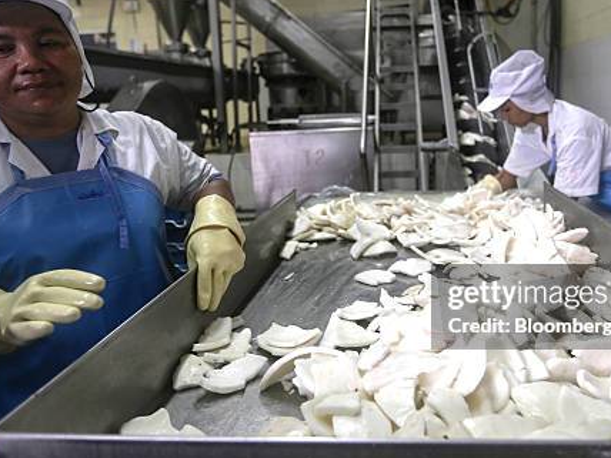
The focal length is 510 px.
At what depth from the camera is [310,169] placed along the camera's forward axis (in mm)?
3360

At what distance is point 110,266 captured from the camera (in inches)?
49.1

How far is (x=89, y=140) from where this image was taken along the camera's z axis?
4.26ft

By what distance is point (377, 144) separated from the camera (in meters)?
3.24

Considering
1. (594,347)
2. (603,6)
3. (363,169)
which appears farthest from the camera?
(603,6)

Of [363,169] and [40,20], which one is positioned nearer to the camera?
[40,20]

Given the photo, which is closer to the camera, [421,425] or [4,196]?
[421,425]

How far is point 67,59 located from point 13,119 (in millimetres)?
186

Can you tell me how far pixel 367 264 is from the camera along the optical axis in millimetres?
1624

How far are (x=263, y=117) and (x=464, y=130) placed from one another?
449cm

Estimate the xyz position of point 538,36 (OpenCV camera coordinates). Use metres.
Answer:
(2.60, -2.15, 5.38)

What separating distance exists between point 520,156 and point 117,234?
2059mm

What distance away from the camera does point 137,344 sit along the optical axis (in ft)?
3.06

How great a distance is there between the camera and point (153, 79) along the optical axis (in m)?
3.89

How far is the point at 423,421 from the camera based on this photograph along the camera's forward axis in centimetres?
75

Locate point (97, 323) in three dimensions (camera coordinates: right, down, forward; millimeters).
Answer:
(-463, 210, 1203)

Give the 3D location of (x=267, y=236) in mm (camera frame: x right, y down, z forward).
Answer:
(-122, 22, 1716)

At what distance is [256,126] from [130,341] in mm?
4338

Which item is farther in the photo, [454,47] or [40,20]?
[454,47]

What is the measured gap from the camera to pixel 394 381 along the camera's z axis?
2.85 ft

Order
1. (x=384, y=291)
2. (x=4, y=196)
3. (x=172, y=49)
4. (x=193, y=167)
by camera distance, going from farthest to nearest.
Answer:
(x=172, y=49)
(x=193, y=167)
(x=384, y=291)
(x=4, y=196)

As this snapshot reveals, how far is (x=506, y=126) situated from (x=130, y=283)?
8.57 feet

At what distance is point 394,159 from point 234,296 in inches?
94.5
